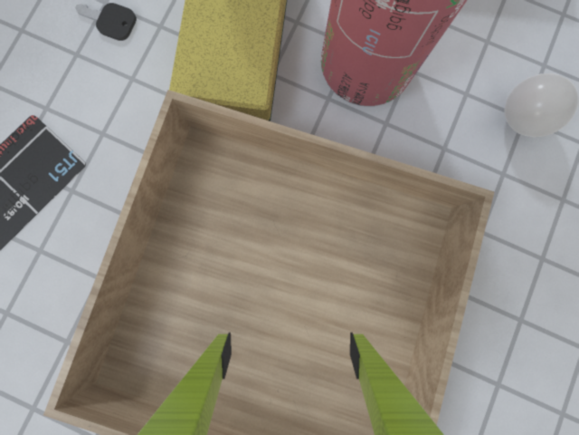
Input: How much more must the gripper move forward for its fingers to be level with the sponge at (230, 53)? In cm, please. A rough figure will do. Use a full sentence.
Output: Measured along the approach axis, the fingertips are short of the sponge at (230, 53) by 13 centimetres.
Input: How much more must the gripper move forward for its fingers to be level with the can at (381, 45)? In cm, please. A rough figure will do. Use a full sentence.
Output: Measured along the approach axis, the fingertips are short of the can at (381, 45) by 8 centimetres.
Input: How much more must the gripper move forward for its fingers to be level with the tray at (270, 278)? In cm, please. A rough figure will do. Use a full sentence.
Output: Measured along the approach axis, the fingertips are short of the tray at (270, 278) by 10 centimetres.
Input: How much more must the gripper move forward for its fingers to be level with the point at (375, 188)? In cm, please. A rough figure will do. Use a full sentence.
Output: Measured along the approach axis, the fingertips are short of the point at (375, 188) by 13 centimetres.
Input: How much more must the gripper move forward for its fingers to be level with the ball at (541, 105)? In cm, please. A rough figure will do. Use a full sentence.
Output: Measured along the approach axis, the fingertips are short of the ball at (541, 105) by 11 centimetres.
